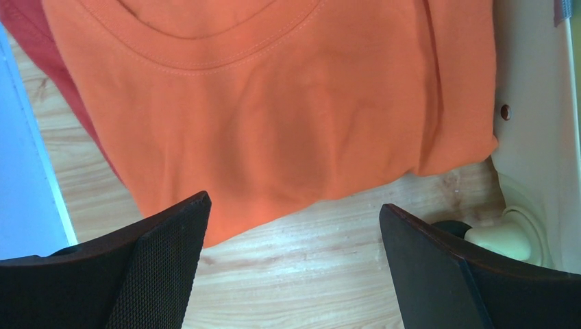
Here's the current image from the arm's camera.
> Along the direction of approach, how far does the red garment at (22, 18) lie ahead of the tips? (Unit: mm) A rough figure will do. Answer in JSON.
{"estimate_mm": 122}
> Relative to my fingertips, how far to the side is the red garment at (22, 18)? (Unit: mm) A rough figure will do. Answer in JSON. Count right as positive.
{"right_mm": -188}
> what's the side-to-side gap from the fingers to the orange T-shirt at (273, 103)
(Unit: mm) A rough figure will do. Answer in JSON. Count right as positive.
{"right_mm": -16}
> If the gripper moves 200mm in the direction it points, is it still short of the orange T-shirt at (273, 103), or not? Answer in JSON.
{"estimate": false}
